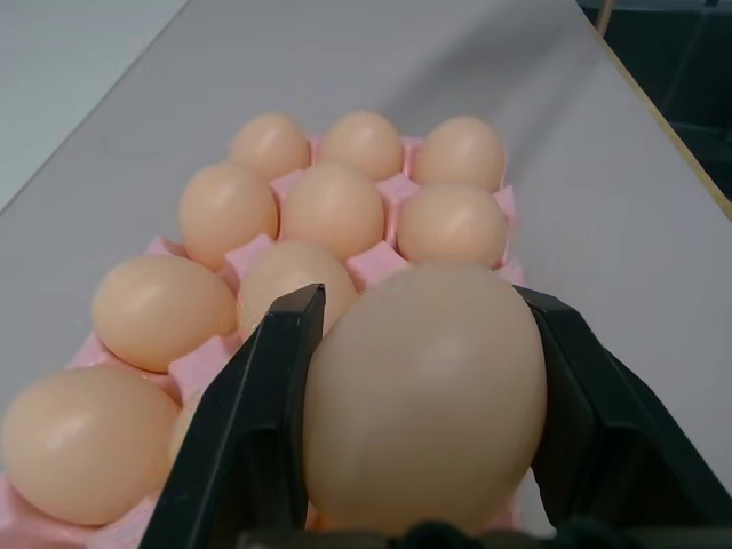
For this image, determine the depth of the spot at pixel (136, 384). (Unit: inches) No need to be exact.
5 inches

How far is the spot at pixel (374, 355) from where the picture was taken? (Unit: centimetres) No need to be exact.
7 centimetres

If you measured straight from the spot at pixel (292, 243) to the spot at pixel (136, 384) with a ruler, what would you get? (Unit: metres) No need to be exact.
0.06 metres

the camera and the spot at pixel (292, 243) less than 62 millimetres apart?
No

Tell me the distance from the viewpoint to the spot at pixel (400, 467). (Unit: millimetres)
65 millimetres

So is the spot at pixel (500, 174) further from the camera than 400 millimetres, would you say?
No

